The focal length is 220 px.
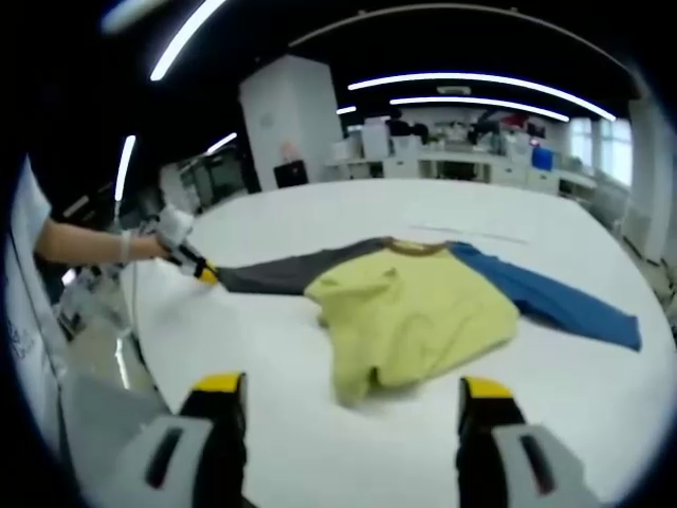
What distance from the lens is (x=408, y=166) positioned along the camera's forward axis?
2.081m

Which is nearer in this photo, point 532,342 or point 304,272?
point 532,342

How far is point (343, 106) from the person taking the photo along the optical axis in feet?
13.668

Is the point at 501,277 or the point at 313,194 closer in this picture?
the point at 501,277

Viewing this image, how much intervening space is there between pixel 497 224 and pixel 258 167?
313.7cm

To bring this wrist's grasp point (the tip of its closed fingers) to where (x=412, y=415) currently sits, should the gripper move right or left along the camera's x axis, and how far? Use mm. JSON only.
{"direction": "right", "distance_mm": 49}

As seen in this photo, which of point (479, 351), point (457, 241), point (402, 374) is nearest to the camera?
point (402, 374)

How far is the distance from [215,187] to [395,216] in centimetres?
537.0

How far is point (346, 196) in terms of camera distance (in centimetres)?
88.8

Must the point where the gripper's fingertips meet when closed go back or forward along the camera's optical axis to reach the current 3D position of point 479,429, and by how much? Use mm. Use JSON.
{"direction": "back", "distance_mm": 73}

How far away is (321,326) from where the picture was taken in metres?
0.294

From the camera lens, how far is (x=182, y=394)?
0.681ft

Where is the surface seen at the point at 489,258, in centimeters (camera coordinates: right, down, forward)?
(25.9, -2.6, 34.8)

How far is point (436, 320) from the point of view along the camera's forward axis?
0.261m

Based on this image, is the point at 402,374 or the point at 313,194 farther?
the point at 313,194

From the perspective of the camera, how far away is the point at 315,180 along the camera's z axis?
8.702ft

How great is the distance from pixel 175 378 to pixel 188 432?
292 millimetres

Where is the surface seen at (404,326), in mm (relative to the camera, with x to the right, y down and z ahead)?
(56, 53, 212)

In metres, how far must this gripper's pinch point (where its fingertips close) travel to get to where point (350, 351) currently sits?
0.090

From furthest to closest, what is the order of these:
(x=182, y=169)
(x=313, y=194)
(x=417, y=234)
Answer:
(x=182, y=169) → (x=313, y=194) → (x=417, y=234)

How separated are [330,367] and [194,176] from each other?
19.074 ft

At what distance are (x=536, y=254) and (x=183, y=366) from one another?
2.214 feet

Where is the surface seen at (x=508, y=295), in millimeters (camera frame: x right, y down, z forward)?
(231, 33, 258)

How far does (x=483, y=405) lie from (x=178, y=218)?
19.96 inches

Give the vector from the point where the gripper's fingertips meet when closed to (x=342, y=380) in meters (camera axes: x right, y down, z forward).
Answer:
(-0.017, 0.044, 0.061)

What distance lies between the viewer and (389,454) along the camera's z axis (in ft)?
0.467

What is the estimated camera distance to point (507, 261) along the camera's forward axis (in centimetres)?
33.7
